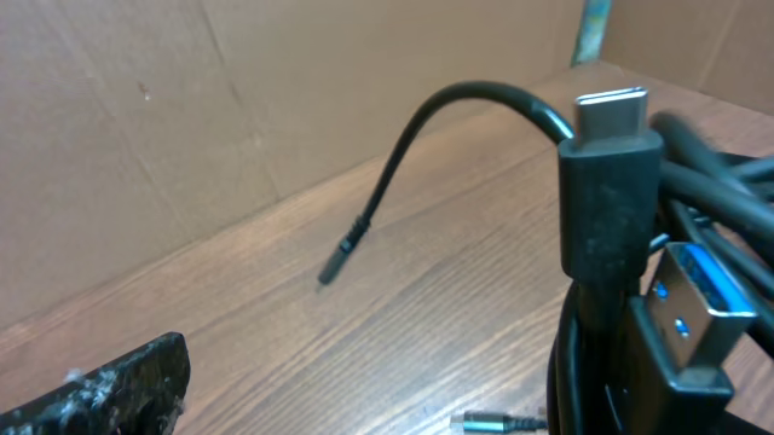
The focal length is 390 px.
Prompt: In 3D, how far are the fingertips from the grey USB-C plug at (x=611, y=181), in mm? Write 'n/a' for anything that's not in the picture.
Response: 63

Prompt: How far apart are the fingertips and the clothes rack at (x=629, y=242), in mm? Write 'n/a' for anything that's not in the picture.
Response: n/a

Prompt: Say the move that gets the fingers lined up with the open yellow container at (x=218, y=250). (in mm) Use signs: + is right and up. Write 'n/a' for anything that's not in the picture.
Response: n/a

